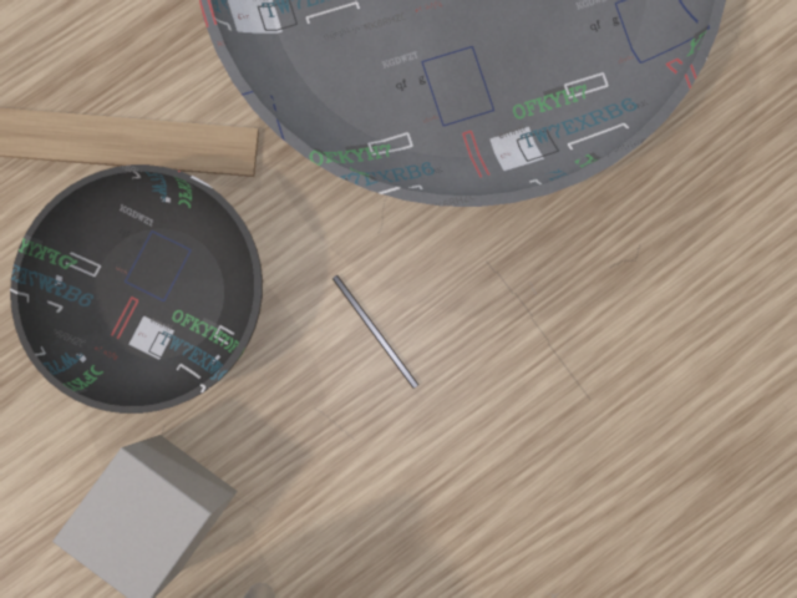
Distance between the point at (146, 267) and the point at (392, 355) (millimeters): 106 millimetres
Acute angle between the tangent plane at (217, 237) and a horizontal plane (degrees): 36°
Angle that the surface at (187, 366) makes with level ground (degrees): 36°
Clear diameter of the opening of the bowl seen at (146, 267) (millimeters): 87 millimetres
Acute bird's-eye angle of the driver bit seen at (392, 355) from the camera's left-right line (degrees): 53°
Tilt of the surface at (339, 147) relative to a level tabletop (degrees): 39°
